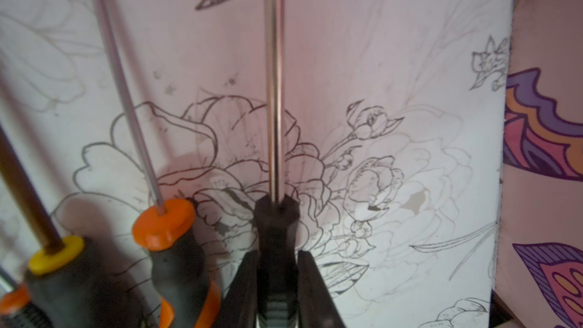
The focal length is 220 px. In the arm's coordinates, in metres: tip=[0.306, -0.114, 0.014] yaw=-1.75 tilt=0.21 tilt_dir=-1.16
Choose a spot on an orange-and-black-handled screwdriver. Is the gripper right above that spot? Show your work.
Orange-and-black-handled screwdriver: pixel (25, 319)
Where the gripper would land: (278, 265)
Offset right in the picture ≈ -0.094 m
Offset up in the picture ≈ -0.006 m
Picture right, in the arm's axes = (cos(yaw), sin(yaw)) = (cos(-1.75), sin(-1.75)) = (-0.178, -0.984)
Picture up, in the arm's axes = (-sin(yaw), cos(yaw)) = (0.984, -0.178)
Move = offset right · picture right + offset up · picture up = -0.094 · (-0.178, -0.984) + (-0.006) · (0.984, -0.178) = (0.011, 0.094) m
Target = tip + move = (0.306, -0.114) + (0.011, 0.094) = (0.317, -0.020) m
Length of the move = √(0.011² + 0.094²) = 0.095 m
Lined up (within 0.02 m)? 0.095 ≥ 0.02, so no
